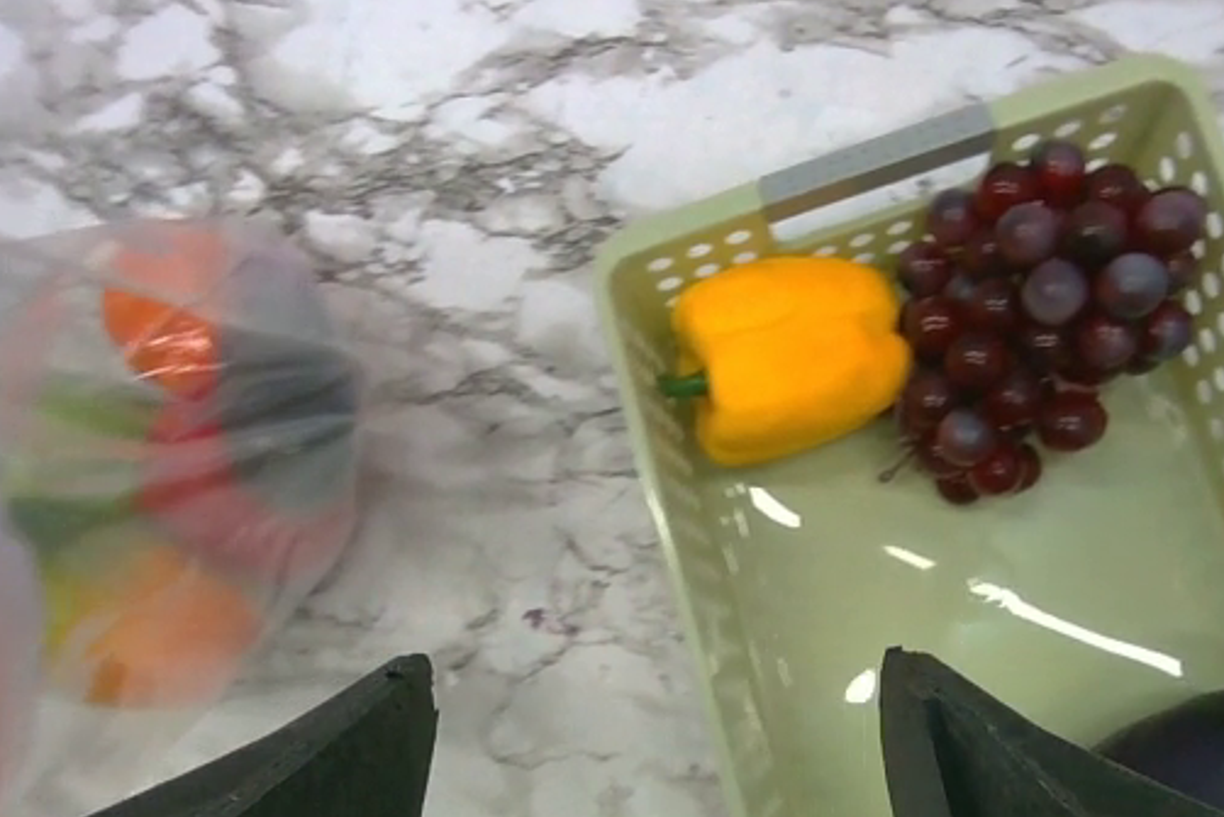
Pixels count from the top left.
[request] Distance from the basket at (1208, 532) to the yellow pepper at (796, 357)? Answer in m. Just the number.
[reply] 0.176
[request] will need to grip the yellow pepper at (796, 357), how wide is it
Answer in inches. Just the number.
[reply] 3.5
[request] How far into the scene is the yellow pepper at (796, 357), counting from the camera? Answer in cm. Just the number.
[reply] 33.1
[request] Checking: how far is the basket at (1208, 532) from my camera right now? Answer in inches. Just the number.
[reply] 14.3
